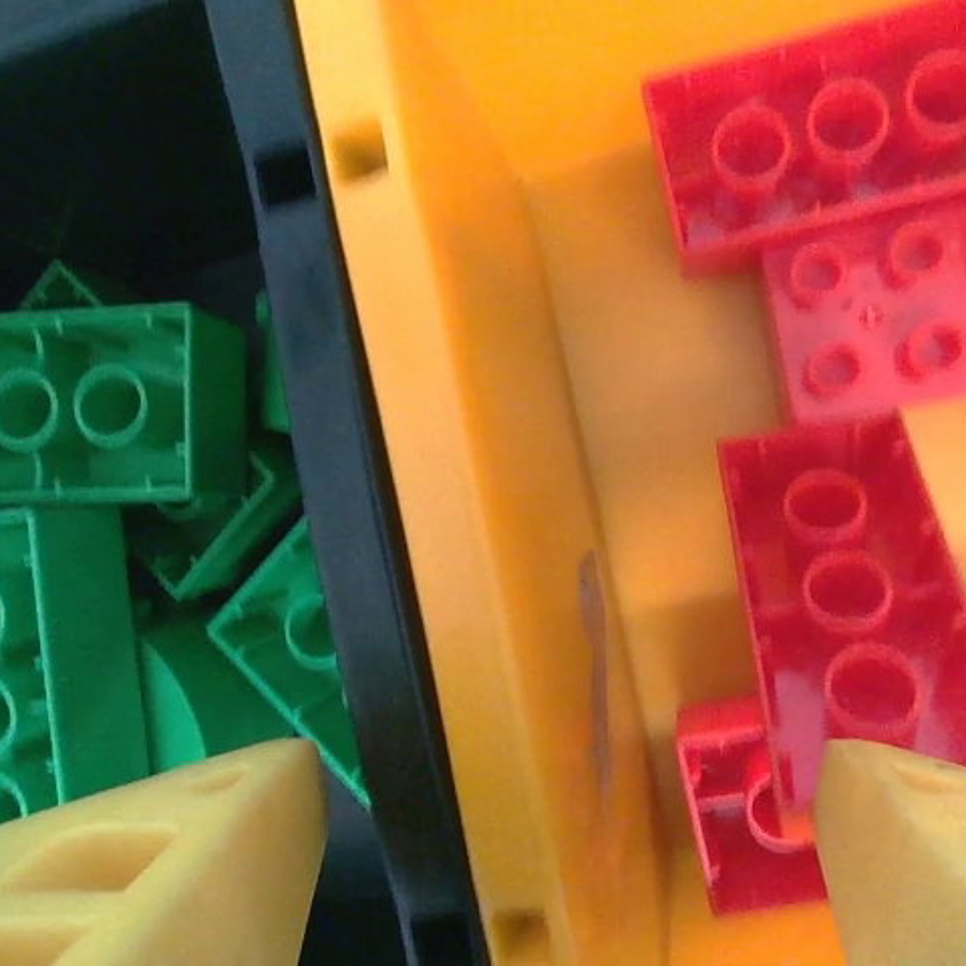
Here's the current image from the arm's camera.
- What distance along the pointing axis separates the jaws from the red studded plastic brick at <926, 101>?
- About 7.5 centimeters
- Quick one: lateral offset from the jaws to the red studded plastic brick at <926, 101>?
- 5.9 centimeters right
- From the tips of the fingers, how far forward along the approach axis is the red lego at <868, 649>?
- About 2.9 centimeters
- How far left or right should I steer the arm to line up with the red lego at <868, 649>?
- 4.6 centimeters right
